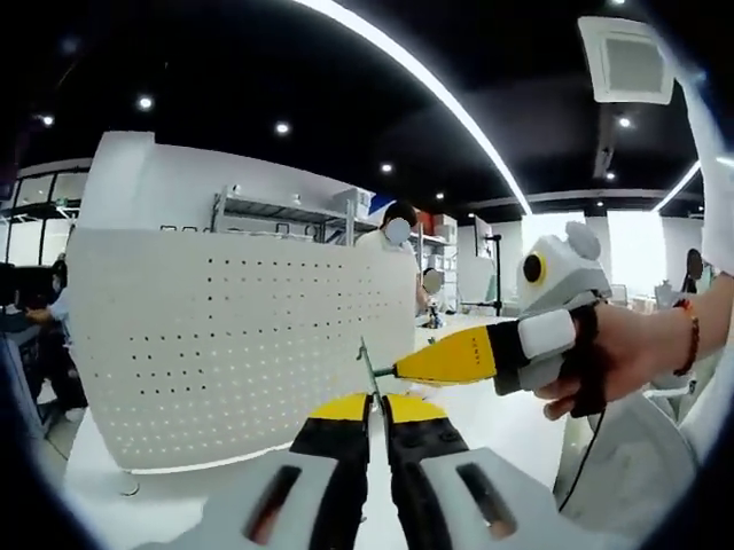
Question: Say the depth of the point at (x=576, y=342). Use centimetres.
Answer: 10.2 centimetres

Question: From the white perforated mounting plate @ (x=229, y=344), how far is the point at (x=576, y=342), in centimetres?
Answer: 38.6 centimetres

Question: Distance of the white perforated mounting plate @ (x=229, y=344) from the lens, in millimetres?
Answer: 300 millimetres

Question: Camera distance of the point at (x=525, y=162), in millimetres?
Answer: 3055 millimetres

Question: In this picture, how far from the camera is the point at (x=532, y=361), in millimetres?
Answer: 98 millimetres

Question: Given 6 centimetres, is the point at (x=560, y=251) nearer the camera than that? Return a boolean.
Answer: false

